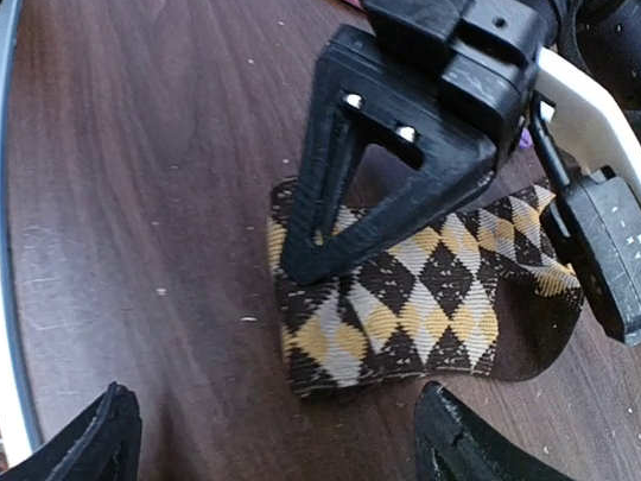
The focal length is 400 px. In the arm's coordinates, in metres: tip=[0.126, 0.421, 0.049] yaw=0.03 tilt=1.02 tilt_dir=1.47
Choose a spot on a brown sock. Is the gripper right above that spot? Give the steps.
Brown sock: pixel (473, 296)
Going straight down, the gripper lands at: (251, 415)
Offset right in the picture: about 0.097 m
Offset up in the picture: about 0.044 m
Picture right, in the arm's axes = (cos(yaw), sin(yaw)) = (cos(0.03), sin(0.03)) = (1.000, 0.030)
Picture up, in the arm's axes = (-sin(yaw), cos(yaw)) = (-0.030, 1.000)
Move = offset right * picture right + offset up * picture up = 0.097 * (1.000, 0.030) + 0.044 * (-0.030, 1.000) = (0.096, 0.047) m
Target = tip + move = (0.126, 0.421) + (0.096, 0.047) = (0.222, 0.468) m
Length of the move = sqrt(0.096^2 + 0.047^2) = 0.107 m
Lined up (within 0.02 m)? 0.107 >= 0.02, so no
